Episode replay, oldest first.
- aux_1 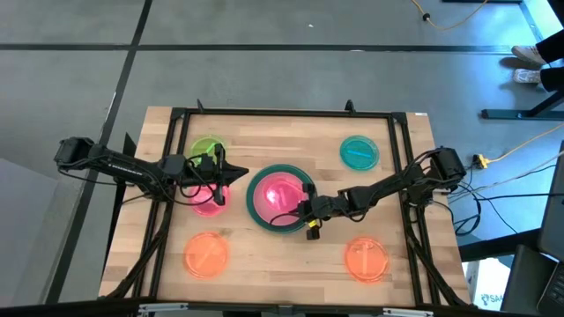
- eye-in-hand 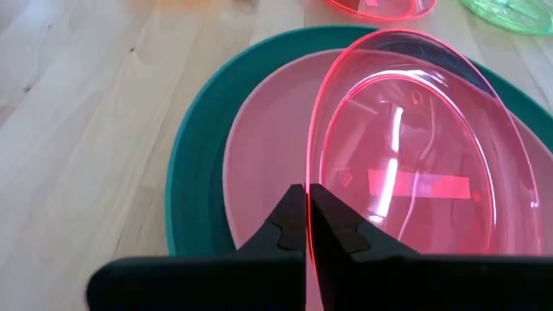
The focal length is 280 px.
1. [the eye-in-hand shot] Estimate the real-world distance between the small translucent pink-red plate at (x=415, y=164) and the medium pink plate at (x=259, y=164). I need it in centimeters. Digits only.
8.5
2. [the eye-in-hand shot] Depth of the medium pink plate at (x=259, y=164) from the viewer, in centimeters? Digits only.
15.2
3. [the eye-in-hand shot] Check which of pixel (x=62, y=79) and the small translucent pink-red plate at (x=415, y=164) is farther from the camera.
pixel (x=62, y=79)
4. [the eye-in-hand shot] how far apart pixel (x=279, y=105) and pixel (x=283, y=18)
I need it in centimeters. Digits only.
14.5
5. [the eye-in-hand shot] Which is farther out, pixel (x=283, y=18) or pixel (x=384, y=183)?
pixel (x=283, y=18)
